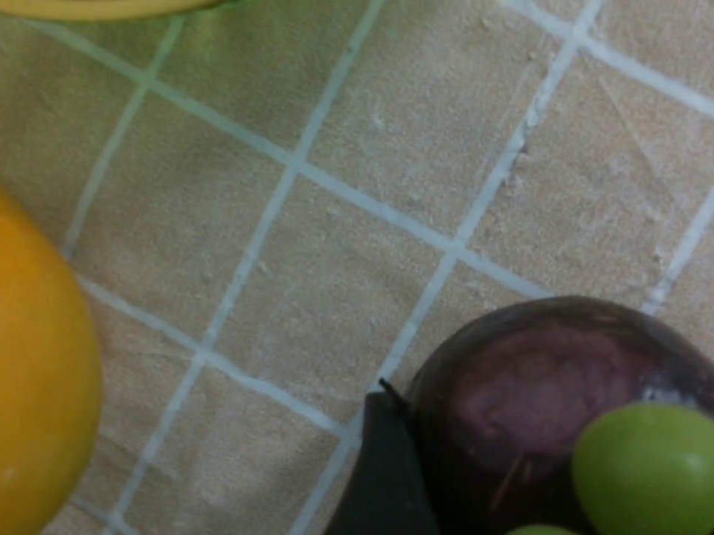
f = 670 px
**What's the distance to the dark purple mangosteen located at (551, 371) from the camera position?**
10.1 cm

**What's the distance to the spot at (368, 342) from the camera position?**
14.8 cm

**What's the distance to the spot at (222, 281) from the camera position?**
15.0 cm

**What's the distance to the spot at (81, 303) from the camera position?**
13.9 cm

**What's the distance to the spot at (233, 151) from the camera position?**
14.9 cm

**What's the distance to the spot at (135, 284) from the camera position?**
15.2 cm

